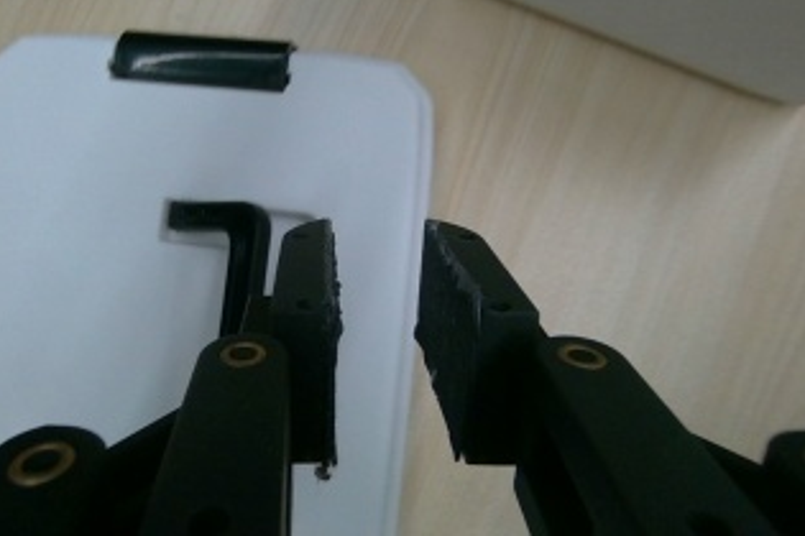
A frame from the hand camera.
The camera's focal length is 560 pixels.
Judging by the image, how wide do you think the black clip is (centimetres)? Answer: My estimate is 1.9 cm.
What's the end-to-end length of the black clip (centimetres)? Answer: I make the black clip about 6.7 cm.
